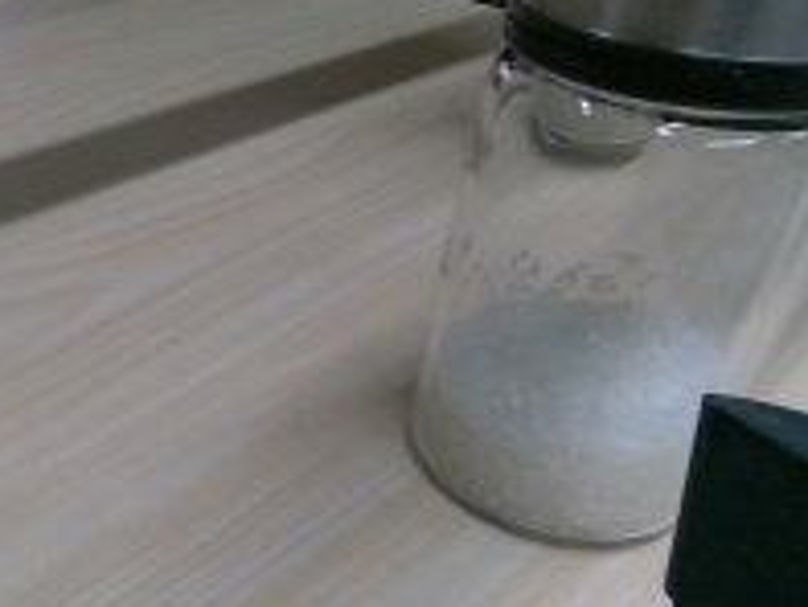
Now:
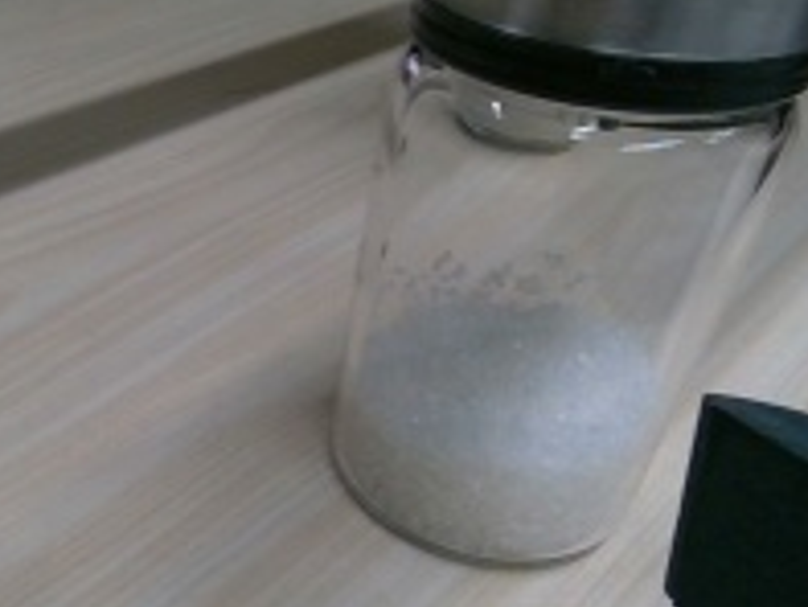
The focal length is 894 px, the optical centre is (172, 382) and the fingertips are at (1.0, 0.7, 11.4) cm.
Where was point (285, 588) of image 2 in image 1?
[368, 559]
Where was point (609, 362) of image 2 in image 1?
[682, 354]
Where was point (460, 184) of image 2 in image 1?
[541, 186]
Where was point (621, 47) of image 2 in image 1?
[710, 50]
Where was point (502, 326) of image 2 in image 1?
[577, 320]
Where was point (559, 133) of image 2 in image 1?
[643, 134]
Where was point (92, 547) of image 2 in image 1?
[184, 517]
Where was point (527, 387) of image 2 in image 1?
[603, 375]
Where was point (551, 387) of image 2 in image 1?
[627, 375]
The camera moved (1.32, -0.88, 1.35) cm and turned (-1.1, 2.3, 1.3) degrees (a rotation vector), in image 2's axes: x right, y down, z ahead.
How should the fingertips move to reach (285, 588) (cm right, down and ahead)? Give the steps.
Same point in image 1: (368, 559)
Lens distortion: small
With the camera's turn undone = (368, 559) rotated by (1.1, -2.3, -1.3) degrees = (334, 536)
Shift in y = 536 - 588 = -52 px
Pixels from centre = 536 - 382 = 154 px
Depth = (focal length × move down - pixels from centre × move ahead) / shift = (894 × (-0.88) - 154 × 1.35) / (-52) = (-786.72 - 207.9) / (-52) = -994.62 / (-52) = 19.1 cm
Right of the camera = (x - centre x) × depth / focal length = (285 - 172) × 19.1 / 894 = 2.4 cm
Down from the camera = (y - centre y) × depth / focal length = (588 - 382) × 19.1 / 894 = 4.4 cm
From the fingertips = (right, down, depth) - fingertips = (2.4, 4.4, 19.1) - (1.0, 0.7, 11.4) = (1.4, 3.7, 7.7) cm
Between the fingers? no
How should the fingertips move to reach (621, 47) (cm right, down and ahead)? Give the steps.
Same point in image 1: (710, 50)
Lens distortion: small
With the camera's turn undone = (710, 50) rotated by (1.1, -2.3, -1.3) degrees = (658, 27)
Shift in x = 658 - 621 = 37 px
Pixels from centre = 658 - 172 = 486 px
Depth = (focal length × move right - pixels from centre × move ahead) / shift = (894 × 1.32 - 486 × 1.35) / 37 = (1180.08 - 656.1) / 37 = 523.98 / 37 = 14.2 cm
Right of the camera = (x - centre x) × depth / focal length = (621 - 172) × 14.2 / 894 = 7.1 cm
Down from the camera = (y - centre y) × depth / focal length = (47 - 382) × 14.2 / 894 = -5.3 cm
From the fingertips = (right, down, depth) - fingertips = (7.1, -5.3, 14.2) - (1.0, 0.7, 11.4) = (6.1, -6.0, 2.8) cm
Between the fingers? no
